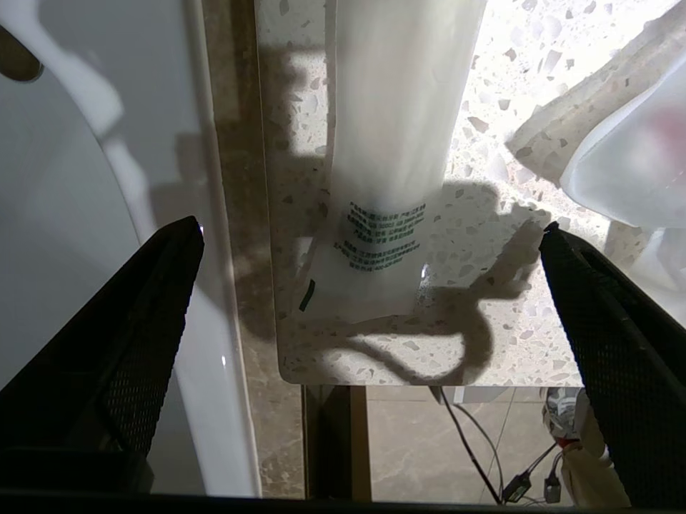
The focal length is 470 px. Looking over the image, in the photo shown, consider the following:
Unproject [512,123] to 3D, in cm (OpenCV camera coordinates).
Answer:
(4.3, -3.4, 11.8)

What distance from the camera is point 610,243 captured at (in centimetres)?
13.7

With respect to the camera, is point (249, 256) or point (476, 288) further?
point (249, 256)

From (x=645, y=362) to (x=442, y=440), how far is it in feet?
4.873

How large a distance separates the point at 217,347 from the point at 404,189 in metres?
0.391

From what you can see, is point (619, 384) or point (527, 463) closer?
point (619, 384)

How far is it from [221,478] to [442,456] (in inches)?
42.90

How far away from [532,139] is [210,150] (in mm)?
288

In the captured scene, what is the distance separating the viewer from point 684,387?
0.240 feet

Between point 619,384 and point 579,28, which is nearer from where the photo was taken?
point 619,384

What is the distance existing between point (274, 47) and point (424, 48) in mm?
35

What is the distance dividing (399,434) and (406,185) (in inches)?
56.42

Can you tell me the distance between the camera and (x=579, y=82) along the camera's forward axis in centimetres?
11.3

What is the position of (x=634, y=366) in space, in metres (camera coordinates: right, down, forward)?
(0.051, 0.019, 0.082)

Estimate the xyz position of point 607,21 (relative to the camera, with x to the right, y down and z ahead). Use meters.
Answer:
(0.060, -0.054, 0.106)

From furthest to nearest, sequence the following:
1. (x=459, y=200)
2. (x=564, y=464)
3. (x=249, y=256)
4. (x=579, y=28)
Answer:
1. (x=564, y=464)
2. (x=249, y=256)
3. (x=459, y=200)
4. (x=579, y=28)

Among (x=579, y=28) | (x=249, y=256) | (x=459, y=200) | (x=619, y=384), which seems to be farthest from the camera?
(x=249, y=256)

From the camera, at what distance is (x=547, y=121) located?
118mm

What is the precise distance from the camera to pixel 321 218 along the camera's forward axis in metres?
0.131

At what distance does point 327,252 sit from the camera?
12.8 cm

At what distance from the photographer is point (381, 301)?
136mm

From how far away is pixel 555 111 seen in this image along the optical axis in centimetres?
11.6

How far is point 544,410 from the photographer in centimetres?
138.0
